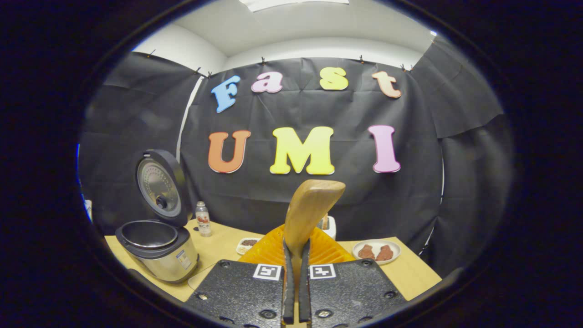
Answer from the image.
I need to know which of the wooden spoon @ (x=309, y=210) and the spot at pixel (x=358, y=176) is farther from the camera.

The spot at pixel (x=358, y=176).

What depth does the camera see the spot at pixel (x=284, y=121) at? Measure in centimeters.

83.8 centimeters.

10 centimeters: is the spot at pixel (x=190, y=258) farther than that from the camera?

Yes.

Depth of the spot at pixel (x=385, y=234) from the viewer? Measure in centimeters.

63.2 centimeters.

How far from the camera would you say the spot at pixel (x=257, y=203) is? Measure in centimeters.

78.1 centimeters.

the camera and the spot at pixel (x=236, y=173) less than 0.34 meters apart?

No.

